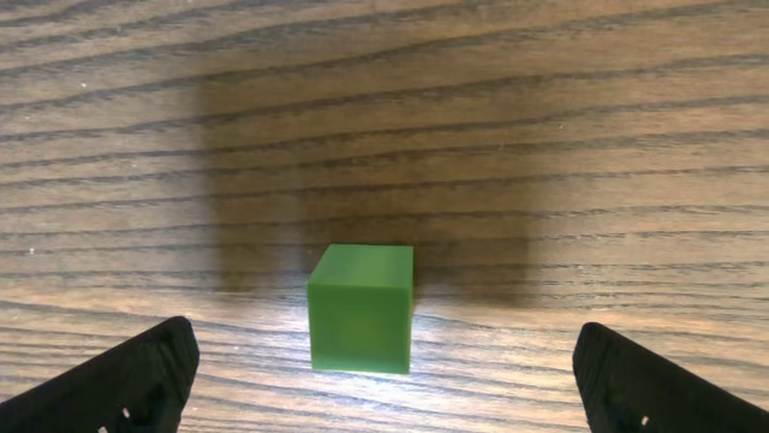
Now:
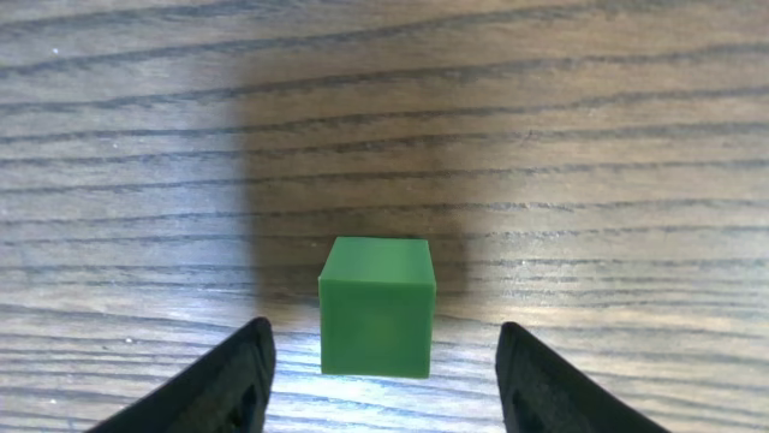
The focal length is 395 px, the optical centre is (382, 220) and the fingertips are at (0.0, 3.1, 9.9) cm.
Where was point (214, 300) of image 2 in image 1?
[222, 302]
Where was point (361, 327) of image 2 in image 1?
[345, 327]
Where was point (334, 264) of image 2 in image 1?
[323, 269]
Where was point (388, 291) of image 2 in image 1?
[368, 295]
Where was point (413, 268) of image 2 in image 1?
[393, 273]
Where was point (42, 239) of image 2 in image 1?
[75, 248]
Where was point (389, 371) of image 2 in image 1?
[371, 368]
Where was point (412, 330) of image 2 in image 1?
[390, 330]
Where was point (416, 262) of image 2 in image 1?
[397, 267]
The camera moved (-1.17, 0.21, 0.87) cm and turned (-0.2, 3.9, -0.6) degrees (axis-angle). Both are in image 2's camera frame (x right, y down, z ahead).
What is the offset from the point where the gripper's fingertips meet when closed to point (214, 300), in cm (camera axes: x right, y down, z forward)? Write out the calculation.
In image 1: (222, 302)
Lens distortion: small
With the camera's turn undone = (222, 302) rotated by (0.2, -3.9, 0.6) degrees = (189, 301)
Shift in x = 189 − 214 = -25 px
Pixels from centre = 189 − 382 = -193 px
Depth = (focal length × move right − pixels from centre × move ahead) ÷ shift = (395 × (-1.17) − (-193) × 0.87) ÷ (-25) = (-462.15 − (-167.91)) ÷ (-25) = -294.24 ÷ (-25) = 11.8 cm
Right of the camera = (x − centre x) × depth ÷ focal length = (214 − 382) × 11.8 ÷ 395 = -5.0 cm
Down from the camera = (y − centre y) × depth ÷ focal length = (300 − 220) × 11.8 ÷ 395 = 2.4 cm
Offset = (right, down, depth) − fingertips = (-5.0, 2.4, 11.8) − (0.0, 3.1, 9.9) = (-5.0, -0.7, 1.9) cm
Would the fingertips close on that exact spot? no
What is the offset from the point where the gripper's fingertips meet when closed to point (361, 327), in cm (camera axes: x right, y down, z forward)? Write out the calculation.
In image 1: (345, 327)
Lens distortion: small
With the camera's turn undone = (345, 327) rotated by (0.2, -3.9, 0.6) degrees = (317, 326)
Shift in x = 317 − 361 = -44 px
Pixels from centre = 317 − 382 = -65 px
Depth = (focal length × move right − pixels from centre × move ahead) ÷ shift = (395 × (-1.17) − (-65) × 0.87) ÷ (-44) = (-462.15 − (-56.55)) ÷ (-44) = -405.6 ÷ (-44) = 9.2 cm
Right of the camera = (x − centre x) × depth ÷ focal length = (361 − 382) × 9.2 ÷ 395 = -0.5 cm
Down from the camera = (y − centre y) × depth ÷ focal length = (327 − 220) × 9.2 ÷ 395 = 2.5 cm
Offset = (right, down, depth) − fingertips = (-0.5, 2.5, 9.2) − (0.0, 3.1, 9.9) = (-0.5, -0.6, -0.7) cm
Would the fingertips close on that exact spot? yes
